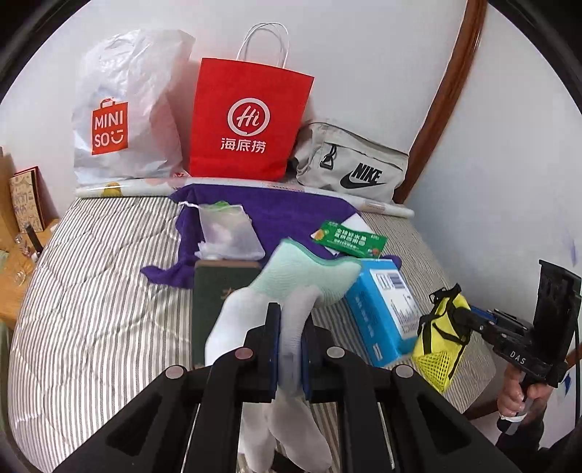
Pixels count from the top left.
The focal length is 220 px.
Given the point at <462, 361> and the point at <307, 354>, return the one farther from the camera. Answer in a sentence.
The farther one is the point at <462, 361>.
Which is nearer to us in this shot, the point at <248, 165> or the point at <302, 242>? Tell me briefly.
The point at <302, 242>.
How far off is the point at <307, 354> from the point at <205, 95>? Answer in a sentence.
I get 17.6 inches.
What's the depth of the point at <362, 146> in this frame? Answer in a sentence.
It's 19.4 inches away.
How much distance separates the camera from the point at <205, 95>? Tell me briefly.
Around 12.9 inches.
